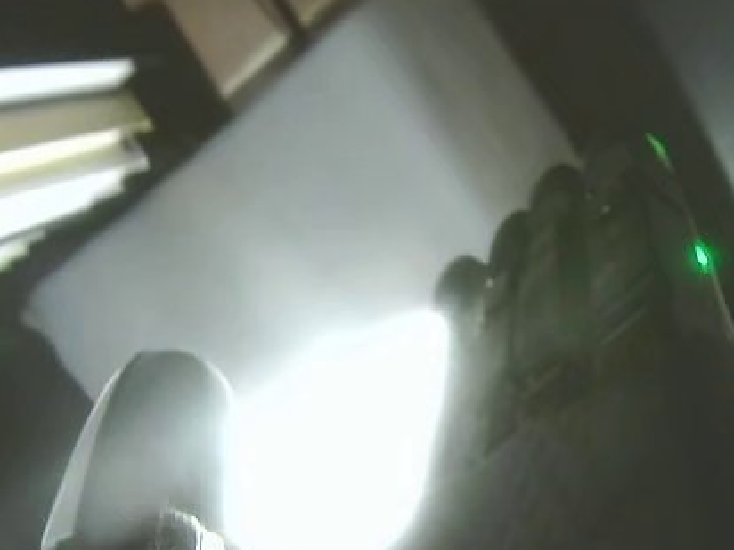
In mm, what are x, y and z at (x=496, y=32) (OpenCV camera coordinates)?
(100, -184, 469)

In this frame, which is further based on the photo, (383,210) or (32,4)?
(383,210)

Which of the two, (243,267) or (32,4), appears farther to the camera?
(243,267)

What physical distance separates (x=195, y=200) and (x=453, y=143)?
8.50 inches

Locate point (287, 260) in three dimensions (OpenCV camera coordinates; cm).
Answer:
(-6.2, -1.0, 49.2)

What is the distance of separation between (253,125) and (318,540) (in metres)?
0.392

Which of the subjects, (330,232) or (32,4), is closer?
(32,4)

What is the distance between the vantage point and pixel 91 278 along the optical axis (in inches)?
22.91

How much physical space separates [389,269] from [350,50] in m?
0.150

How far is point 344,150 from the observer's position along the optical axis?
0.446 m

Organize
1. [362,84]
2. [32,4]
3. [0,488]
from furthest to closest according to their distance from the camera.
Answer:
[0,488], [362,84], [32,4]

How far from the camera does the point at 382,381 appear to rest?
493 mm

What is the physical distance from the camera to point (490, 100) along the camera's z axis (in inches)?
17.33

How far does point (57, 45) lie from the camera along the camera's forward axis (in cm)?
30.7

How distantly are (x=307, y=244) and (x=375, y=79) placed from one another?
13.3 centimetres

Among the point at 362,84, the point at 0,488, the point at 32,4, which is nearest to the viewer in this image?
the point at 32,4

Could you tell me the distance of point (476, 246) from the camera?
43.7cm

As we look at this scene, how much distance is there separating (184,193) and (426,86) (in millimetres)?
217

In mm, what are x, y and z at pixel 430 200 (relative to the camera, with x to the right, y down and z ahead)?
(46, -54, 435)

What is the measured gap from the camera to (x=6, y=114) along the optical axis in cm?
30.2

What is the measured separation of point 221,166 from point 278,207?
53 millimetres

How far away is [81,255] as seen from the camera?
1.892 ft

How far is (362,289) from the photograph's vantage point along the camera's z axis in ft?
1.554
